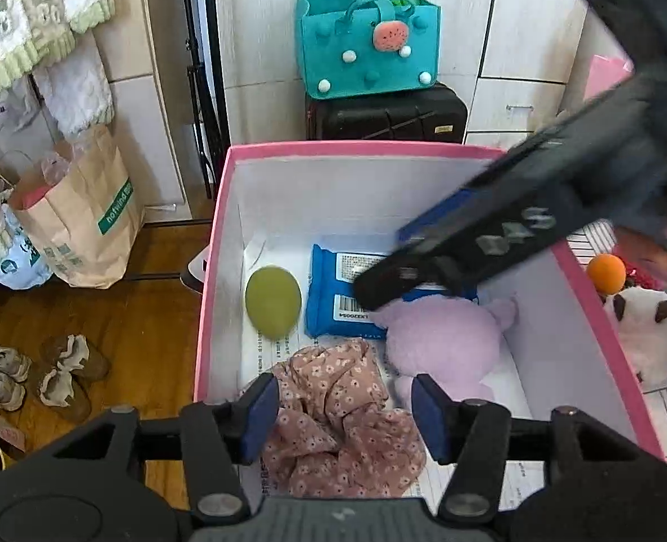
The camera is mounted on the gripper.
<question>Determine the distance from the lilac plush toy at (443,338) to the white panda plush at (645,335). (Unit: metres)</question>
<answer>0.163</answer>
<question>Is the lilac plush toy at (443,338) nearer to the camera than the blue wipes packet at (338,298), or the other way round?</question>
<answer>lilac plush toy</answer>
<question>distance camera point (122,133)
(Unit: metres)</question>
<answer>1.058</answer>
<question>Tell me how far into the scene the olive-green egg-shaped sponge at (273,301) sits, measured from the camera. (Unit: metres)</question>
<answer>0.284</answer>
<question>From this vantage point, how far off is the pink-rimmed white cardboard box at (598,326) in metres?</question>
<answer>0.195</answer>
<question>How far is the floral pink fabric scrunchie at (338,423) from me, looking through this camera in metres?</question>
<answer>0.235</answer>
